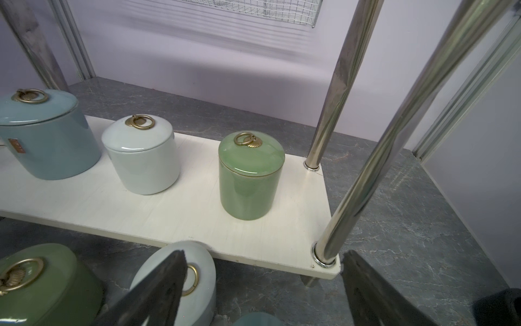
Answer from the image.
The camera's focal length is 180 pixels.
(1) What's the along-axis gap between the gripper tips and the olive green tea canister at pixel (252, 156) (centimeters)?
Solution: About 12.0 centimeters.
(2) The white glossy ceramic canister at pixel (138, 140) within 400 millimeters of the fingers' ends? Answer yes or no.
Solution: Yes.
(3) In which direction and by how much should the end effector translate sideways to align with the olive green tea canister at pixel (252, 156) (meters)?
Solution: Left: 0.012 meters.
